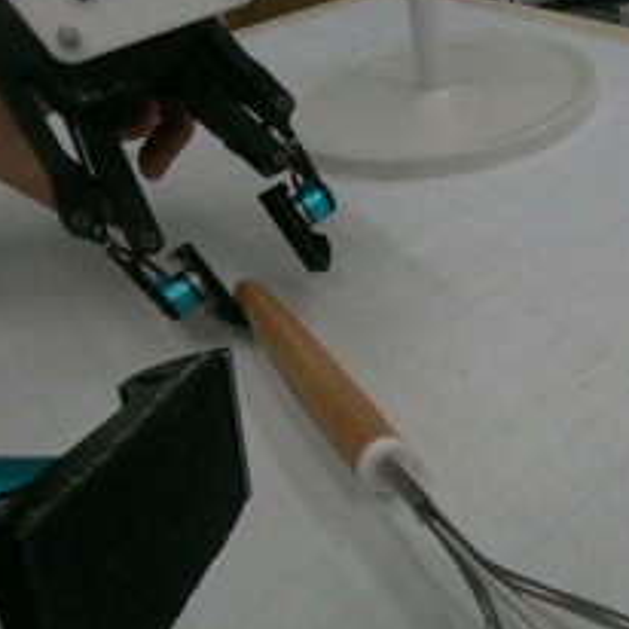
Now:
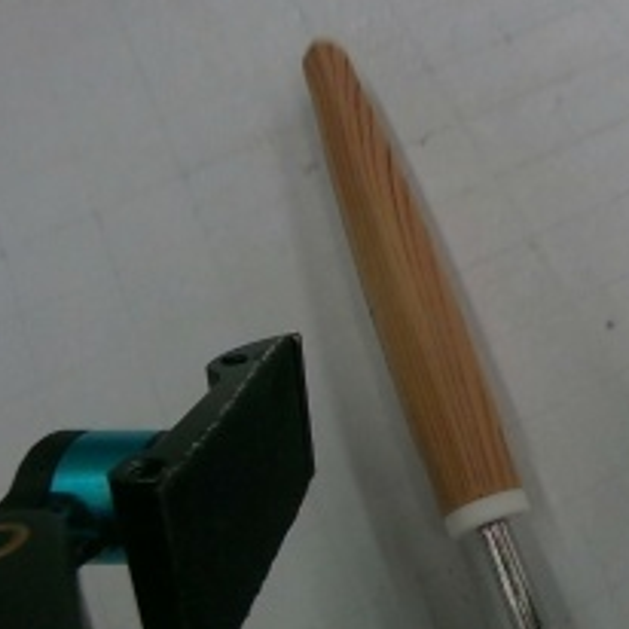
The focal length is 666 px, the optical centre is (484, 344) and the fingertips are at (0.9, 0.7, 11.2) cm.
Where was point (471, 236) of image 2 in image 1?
[369, 351]
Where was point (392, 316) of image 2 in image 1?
[308, 380]
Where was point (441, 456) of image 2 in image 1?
[346, 430]
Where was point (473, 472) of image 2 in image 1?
[367, 430]
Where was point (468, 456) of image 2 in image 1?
[362, 422]
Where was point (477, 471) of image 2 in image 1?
[369, 429]
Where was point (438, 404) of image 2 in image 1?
[346, 404]
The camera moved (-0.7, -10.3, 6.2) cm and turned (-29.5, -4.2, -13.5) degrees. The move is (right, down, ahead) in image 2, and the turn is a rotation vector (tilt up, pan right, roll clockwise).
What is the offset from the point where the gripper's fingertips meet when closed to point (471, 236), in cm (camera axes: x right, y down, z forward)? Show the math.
Same point in image 1: (369, 351)
Lens distortion: small
Corrected for the turn = (369, 351) rotated by (29.5, 4.2, 13.5) degrees = (453, -45)
Shift in y = -45 − 236 = -281 px
Pixels from centre = -45 − 344 = -389 px
Depth = (focal length × move down − pixels from centre × move ahead) ÷ shift = (666 × (-10.3) − (-389) × 6.2) ÷ (-281) = (-6859.8 − (-2411.8)) ÷ (-281) = -4448 ÷ (-281) = 15.8 cm
Right of the camera = (x − centre x) × depth ÷ focal length = (471 − 484) × 15.8 ÷ 666 = -0.3 cm
Down from the camera = (y − centre y) × depth ÷ focal length = (236 − 344) × 15.8 ÷ 666 = -2.6 cm
From the fingertips = (right, down, depth) − fingertips = (-0.3, -2.6, 15.8) − (0.9, 0.7, 11.2) = (-1.2, -3.3, 4.6) cm
Would closing now pinch that exact spot? no
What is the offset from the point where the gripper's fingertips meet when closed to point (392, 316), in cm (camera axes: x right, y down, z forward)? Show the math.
Same point in image 1: (308, 380)
Lens distortion: small
Corrected for the turn = (308, 380) rotated by (29.5, 4.2, 13.5) degrees = (381, -25)
Shift in y = -25 − 316 = -341 px
Pixels from centre = -25 − 344 = -369 px
Depth = (focal length × move down − pixels from centre × move ahead) ÷ shift = (666 × (-10.3) − (-369) × 6.2) ÷ (-341) = (-6859.8 − (-2287.8)) ÷ (-341) = -4572 ÷ (-341) = 13.4 cm
Right of the camera = (x − centre x) × depth ÷ focal length = (392 − 484) × 13.4 ÷ 666 = -1.9 cm
Down from the camera = (y − centre y) × depth ÷ focal length = (316 − 344) × 13.4 ÷ 666 = -0.6 cm
From the fingertips = (right, down, depth) − fingertips = (-1.9, -0.6, 13.4) − (0.9, 0.7, 11.2) = (-2.8, -1.3, 2.2) cm
Would closing now pinch that exact spot? no
